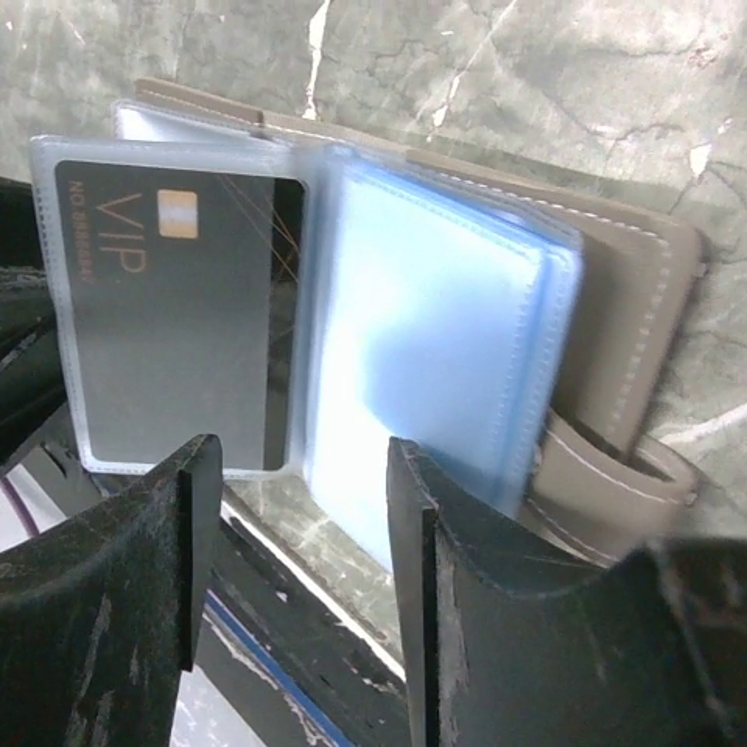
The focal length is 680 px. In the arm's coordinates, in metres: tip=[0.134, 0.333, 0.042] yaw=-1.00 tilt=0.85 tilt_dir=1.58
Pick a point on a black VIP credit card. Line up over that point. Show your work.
Black VIP credit card: at (182, 237)
Going straight down, the gripper lands at: (366, 420)
Gap right in the image ≈ -0.038 m
Gap up in the image ≈ 0.041 m
Image right, in the arm's axes = (cos(yaw), sin(yaw)) = (cos(-1.00), sin(-1.00)) = (0.540, -0.841)
Image up, in the arm's axes = (-sin(yaw), cos(yaw)) = (0.841, 0.540)
Move = gap right · image right + gap up · image up = -0.038 · (0.540, -0.841) + 0.041 · (0.841, 0.540) = (0.014, 0.054) m
Target = tip + move = (0.134, 0.333) + (0.014, 0.054) = (0.148, 0.387) m
Distance to move = √(0.014² + 0.054²) = 0.056 m
Lined up to begin with (within 0.02 m)? 0.056 ≥ 0.02, so no
